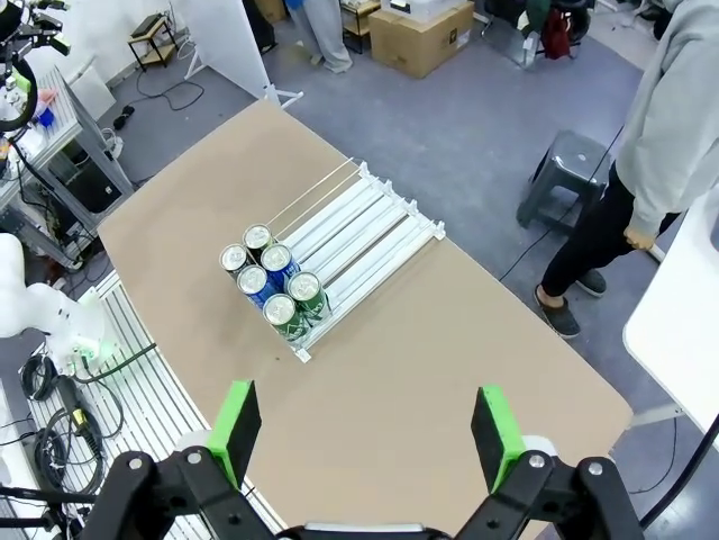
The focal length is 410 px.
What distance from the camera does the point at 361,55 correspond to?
7.841ft

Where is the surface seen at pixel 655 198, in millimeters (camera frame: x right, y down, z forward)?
(649, -180, 703)

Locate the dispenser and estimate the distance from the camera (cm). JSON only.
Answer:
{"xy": [365, 225], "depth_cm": 83.1}

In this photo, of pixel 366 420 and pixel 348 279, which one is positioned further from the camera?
pixel 348 279

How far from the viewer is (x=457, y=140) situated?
203.4cm

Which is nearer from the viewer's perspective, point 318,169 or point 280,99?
point 318,169

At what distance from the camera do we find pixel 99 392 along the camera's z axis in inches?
34.66

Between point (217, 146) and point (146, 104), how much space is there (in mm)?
2105

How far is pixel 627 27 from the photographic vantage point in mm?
2494

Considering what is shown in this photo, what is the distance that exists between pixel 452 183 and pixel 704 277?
4.428 ft

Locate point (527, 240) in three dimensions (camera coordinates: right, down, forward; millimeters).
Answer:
(787, -191, 1769)

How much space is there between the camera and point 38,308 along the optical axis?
28.30 inches

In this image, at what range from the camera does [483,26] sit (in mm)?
2442

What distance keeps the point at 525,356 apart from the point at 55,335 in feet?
3.490

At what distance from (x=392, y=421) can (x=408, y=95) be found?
2038mm

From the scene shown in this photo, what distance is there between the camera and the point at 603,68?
2261 millimetres

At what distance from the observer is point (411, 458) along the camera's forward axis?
64.5 cm

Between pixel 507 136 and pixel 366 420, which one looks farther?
pixel 507 136
